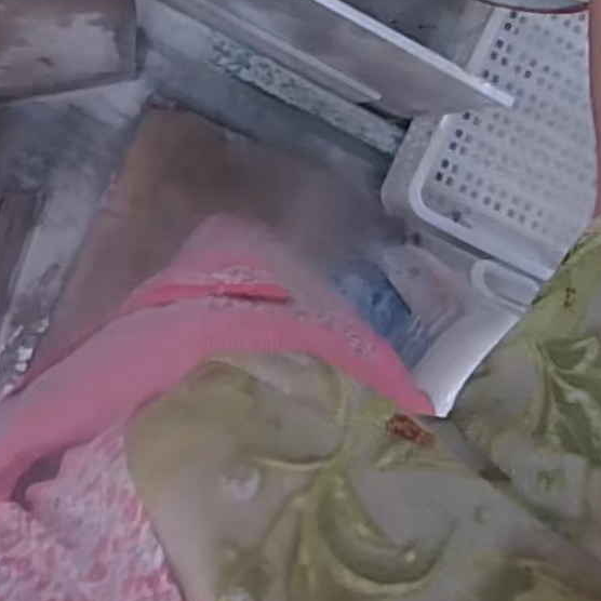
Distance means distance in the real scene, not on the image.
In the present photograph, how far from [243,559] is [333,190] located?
1111 mm

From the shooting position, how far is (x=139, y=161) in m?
1.191

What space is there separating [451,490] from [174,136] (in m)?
1.057

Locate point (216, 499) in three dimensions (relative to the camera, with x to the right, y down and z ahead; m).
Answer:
(-0.022, 0.050, 0.218)

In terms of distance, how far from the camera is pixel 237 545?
20.4 centimetres

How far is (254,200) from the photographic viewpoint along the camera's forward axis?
1.292m

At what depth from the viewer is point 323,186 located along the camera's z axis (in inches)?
50.46

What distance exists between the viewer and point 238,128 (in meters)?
1.233

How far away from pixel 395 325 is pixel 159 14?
51.8cm

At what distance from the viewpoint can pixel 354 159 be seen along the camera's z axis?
4.105ft

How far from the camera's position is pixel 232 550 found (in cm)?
20.2

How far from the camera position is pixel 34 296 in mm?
1232

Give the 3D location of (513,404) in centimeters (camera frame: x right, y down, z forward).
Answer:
(7.0, 3.2, 27.2)

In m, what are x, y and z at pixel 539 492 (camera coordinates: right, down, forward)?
(0.063, 0.048, 0.222)

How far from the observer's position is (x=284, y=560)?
20.9 cm
